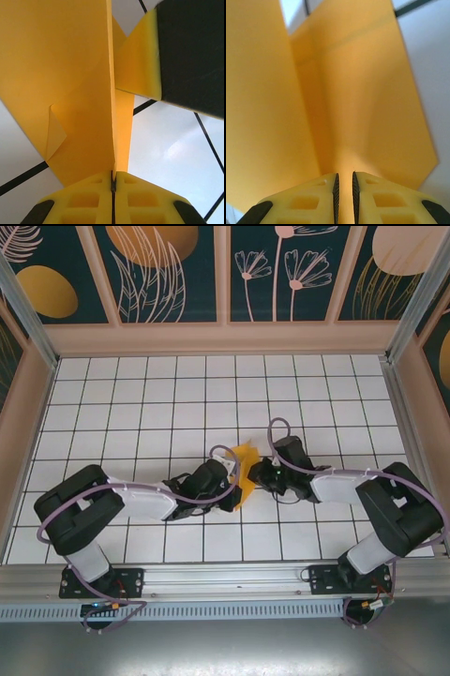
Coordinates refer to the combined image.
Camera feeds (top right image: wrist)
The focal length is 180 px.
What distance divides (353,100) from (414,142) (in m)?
0.040

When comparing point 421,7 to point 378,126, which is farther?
point 378,126

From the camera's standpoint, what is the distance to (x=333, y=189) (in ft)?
0.240

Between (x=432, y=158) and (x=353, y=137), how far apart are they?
46mm

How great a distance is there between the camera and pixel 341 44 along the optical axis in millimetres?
104

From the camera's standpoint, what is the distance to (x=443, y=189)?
78 mm

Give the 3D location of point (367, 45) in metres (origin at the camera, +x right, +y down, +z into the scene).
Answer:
(0.015, -0.033, 0.093)

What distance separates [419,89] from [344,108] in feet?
0.150

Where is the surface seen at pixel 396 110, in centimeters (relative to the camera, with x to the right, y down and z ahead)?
(2.8, -0.1, 8.7)

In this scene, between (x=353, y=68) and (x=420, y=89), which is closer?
(x=420, y=89)

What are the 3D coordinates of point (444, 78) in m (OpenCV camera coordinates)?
(0.041, -0.013, 0.070)

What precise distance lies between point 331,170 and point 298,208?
0.203 ft

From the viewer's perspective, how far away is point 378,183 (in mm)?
75

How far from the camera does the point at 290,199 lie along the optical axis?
68 millimetres

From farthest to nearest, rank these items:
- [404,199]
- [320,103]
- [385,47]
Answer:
[320,103] > [385,47] > [404,199]

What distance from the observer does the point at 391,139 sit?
92 mm

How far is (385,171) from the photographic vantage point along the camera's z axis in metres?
0.097

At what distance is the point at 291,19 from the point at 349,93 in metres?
0.073

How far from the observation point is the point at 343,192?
0.126 m

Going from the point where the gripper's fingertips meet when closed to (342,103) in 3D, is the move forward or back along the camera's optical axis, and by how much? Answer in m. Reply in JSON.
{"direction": "forward", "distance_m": 0.020}

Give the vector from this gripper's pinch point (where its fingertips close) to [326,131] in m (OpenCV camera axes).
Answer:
(-0.012, -0.022, 0.035)

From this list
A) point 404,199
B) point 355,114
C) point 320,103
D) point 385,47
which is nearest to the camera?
point 404,199

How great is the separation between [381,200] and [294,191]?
34 millimetres

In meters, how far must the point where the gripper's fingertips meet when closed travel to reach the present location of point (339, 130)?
0.035

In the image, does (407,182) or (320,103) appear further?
(320,103)

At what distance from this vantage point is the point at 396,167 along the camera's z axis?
0.303ft

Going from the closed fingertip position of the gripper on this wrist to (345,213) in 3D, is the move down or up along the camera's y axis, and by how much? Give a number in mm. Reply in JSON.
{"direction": "down", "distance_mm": 36}
